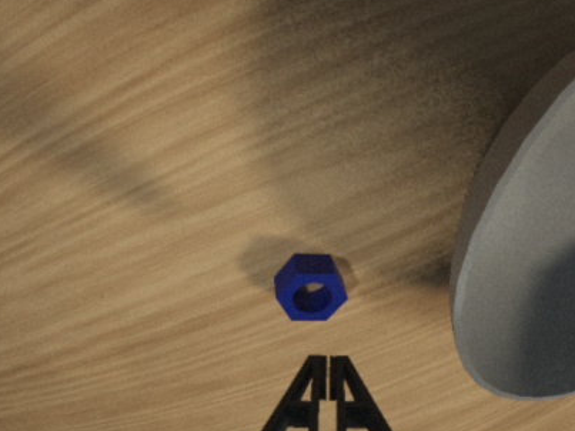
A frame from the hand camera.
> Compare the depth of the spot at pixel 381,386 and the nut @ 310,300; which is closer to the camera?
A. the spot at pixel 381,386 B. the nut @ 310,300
B. the nut @ 310,300
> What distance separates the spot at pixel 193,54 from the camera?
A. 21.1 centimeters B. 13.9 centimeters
B. 13.9 centimeters
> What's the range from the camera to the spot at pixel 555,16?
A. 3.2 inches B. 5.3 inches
B. 5.3 inches
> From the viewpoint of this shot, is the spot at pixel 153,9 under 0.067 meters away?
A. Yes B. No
B. No
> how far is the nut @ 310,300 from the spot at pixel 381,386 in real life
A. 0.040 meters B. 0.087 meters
B. 0.087 meters
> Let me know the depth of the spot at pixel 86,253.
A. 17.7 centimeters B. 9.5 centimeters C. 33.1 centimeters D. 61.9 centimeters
A. 17.7 centimeters
